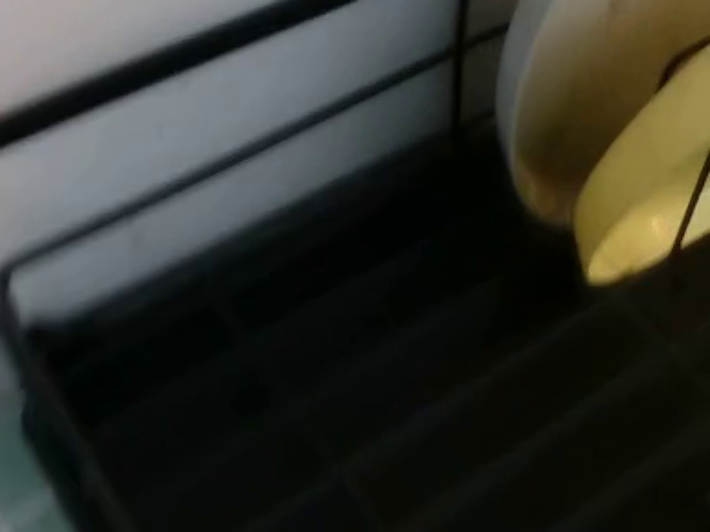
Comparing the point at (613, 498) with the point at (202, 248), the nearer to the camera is the point at (613, 498).
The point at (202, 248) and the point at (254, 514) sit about 11.9 cm from each other.
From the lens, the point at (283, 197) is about 48.1 cm away.
